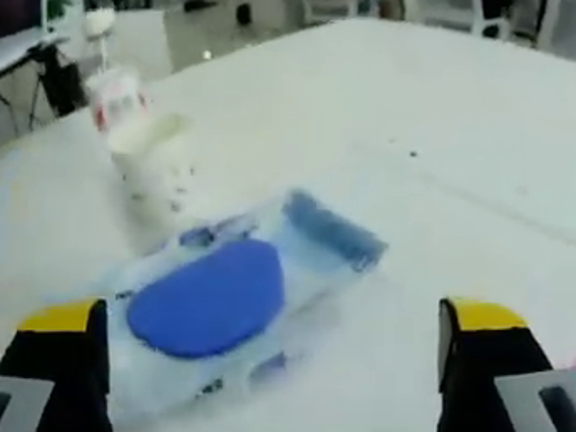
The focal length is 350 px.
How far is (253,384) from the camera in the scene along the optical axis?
17.6 centimetres

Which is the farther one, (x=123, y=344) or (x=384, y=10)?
(x=384, y=10)

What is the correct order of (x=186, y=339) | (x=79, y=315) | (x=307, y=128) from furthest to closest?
(x=307, y=128), (x=186, y=339), (x=79, y=315)

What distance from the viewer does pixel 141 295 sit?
218 mm

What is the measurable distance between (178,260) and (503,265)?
0.750ft

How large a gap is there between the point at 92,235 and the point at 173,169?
108 mm

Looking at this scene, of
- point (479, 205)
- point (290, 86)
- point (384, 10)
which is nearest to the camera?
point (479, 205)

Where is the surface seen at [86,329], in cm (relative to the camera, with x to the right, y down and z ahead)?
(-5.5, 3.4, 8.5)

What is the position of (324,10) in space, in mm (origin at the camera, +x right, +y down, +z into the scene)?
(304, -1595, 2450)

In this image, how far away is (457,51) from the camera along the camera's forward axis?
58.9 cm

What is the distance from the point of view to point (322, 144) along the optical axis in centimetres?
36.2

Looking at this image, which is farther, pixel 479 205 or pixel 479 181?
pixel 479 181

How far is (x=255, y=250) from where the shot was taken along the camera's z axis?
0.792 ft

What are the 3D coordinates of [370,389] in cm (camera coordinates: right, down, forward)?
(4.4, 9.4, 17.1)

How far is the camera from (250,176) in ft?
1.084

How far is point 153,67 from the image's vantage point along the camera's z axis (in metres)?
1.781

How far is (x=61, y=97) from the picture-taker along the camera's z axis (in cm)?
69.6

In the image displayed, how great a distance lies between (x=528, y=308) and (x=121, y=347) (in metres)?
0.252

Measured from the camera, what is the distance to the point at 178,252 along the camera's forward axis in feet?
0.825

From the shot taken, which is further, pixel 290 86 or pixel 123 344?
pixel 290 86

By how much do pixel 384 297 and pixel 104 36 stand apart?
12.15 inches

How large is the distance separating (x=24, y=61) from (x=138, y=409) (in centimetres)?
58.5

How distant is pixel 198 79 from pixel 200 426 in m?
0.555
